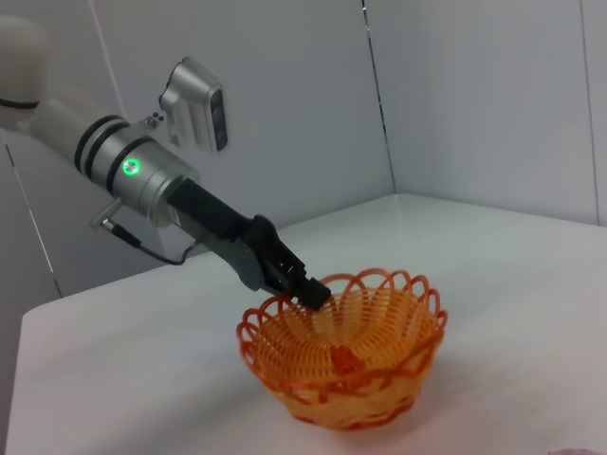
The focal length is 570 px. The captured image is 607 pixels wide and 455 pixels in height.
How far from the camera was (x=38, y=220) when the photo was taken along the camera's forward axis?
1124mm

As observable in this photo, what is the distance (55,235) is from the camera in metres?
1.144

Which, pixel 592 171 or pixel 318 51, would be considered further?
pixel 318 51

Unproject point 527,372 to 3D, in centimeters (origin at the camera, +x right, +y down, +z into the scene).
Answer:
(14.2, 9.3, 37.8)

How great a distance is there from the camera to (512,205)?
737 mm

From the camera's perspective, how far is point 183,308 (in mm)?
641

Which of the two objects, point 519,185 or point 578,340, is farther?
point 519,185

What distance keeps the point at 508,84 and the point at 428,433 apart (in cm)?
48.2

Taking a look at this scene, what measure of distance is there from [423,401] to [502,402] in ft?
0.158

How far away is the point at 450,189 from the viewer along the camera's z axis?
2.785 ft

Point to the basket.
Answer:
(343, 352)

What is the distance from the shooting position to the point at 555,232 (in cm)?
62.2

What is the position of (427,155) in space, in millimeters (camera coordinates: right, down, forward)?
(179, -111, 875)

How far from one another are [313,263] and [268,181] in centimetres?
24.4

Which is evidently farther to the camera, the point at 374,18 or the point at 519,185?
the point at 374,18

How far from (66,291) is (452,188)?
790 mm

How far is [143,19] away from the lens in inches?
31.24

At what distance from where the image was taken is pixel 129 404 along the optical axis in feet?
1.487
